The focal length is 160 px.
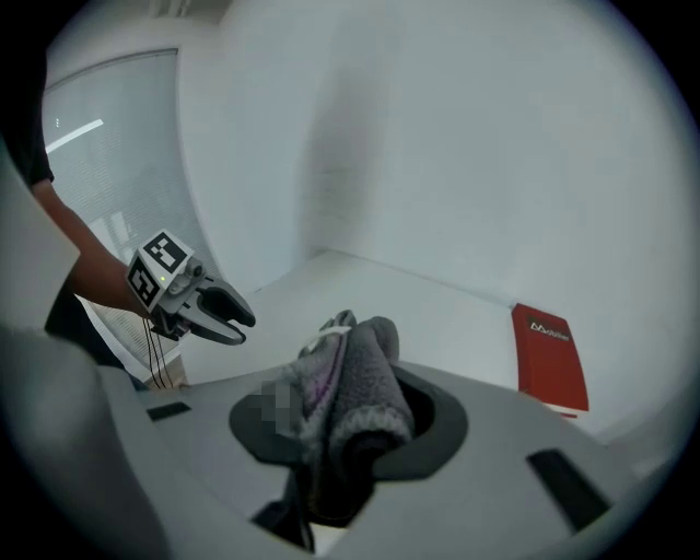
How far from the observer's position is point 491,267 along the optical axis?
33.9 centimetres

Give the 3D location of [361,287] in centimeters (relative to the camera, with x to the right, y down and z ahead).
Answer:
(2.8, 2.5, 45.5)

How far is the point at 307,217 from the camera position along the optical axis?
0.655m

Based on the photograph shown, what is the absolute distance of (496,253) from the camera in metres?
0.319

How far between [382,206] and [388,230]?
74mm

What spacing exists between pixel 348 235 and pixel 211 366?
1.795ft

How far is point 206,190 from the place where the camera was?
84.2 cm

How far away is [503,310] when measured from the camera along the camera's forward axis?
33.4 centimetres

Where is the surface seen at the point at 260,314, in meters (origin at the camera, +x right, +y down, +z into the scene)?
(-0.233, 0.094, 0.390)

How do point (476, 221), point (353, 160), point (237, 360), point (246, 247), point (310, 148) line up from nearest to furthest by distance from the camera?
point (237, 360) < point (476, 221) < point (353, 160) < point (310, 148) < point (246, 247)

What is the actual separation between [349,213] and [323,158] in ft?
0.692

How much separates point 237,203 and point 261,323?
94.6 centimetres

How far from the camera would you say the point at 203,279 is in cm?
22.0

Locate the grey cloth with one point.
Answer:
(360, 368)

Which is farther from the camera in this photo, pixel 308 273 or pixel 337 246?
pixel 337 246

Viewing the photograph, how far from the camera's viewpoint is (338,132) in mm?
398

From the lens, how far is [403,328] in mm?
331

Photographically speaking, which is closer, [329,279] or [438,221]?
[438,221]
